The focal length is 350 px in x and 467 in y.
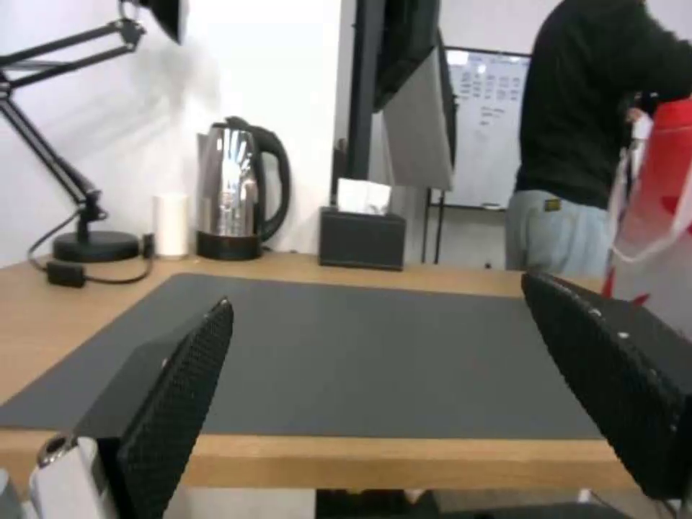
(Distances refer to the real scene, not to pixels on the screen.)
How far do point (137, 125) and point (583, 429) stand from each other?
95.5cm

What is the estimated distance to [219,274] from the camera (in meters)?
0.655

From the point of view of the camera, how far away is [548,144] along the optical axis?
123.9cm

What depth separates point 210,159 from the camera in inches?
28.91

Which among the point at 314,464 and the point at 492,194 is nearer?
the point at 314,464

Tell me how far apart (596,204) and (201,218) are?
1261 millimetres

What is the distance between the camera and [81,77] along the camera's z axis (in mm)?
815

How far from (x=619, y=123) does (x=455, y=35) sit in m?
1.725

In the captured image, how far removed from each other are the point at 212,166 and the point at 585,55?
1159 mm

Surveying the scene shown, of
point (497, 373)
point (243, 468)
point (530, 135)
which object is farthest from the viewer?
point (530, 135)

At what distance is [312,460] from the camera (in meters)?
0.257

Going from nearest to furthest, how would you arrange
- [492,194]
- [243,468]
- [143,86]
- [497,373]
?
[243,468] → [497,373] → [143,86] → [492,194]

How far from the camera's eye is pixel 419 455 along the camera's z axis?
10.44 inches

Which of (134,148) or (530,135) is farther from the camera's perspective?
(530,135)

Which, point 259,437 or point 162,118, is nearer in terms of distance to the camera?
point 259,437

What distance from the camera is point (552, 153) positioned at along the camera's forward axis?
48.68 inches

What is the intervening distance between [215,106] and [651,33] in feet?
3.991

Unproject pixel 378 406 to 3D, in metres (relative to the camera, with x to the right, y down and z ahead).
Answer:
(0.030, 0.097, 0.319)

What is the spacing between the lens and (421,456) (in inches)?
10.44

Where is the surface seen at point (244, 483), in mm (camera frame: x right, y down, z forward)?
(-74, 120, 256)

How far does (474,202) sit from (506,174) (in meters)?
0.285

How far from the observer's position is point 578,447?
0.939 ft

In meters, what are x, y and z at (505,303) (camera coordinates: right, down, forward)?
(0.299, 0.055, 0.656)
